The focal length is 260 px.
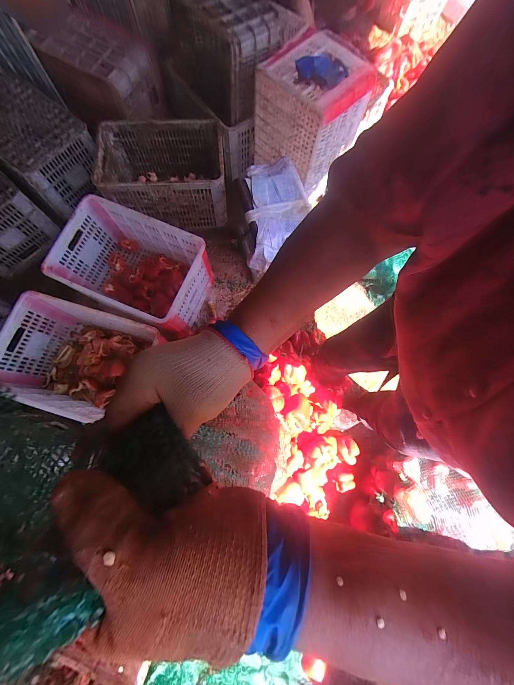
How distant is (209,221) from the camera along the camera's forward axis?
125.2 cm

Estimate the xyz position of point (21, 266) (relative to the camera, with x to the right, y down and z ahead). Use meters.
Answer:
(-1.088, -0.353, 1.216)

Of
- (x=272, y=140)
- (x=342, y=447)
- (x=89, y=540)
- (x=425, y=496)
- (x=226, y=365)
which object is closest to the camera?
(x=89, y=540)

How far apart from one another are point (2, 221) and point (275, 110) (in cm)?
117.4

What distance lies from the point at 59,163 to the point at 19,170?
148 mm

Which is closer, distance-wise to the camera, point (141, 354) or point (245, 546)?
point (245, 546)

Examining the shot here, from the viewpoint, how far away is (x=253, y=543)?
0.125 meters

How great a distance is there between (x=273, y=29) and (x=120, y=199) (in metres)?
0.869

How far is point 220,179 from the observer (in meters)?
1.072

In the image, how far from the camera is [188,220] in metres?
1.240

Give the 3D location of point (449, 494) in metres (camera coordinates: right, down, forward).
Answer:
(0.612, 0.484, 0.836)

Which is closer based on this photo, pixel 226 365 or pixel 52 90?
pixel 226 365

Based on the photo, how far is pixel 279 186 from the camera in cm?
106.0

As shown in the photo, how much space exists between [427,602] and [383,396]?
878 mm

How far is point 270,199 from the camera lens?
3.383 ft

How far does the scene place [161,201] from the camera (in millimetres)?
1129

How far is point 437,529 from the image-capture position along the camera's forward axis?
817mm

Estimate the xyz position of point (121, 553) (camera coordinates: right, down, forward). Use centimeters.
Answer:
(-5.4, 8.5, 10.6)

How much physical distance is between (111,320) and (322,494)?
3.404ft

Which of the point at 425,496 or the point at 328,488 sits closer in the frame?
the point at 425,496

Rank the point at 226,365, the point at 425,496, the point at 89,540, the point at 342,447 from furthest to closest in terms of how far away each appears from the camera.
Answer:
1. the point at 342,447
2. the point at 425,496
3. the point at 226,365
4. the point at 89,540

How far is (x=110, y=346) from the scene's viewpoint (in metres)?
1.118

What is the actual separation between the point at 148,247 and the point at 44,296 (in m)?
0.489
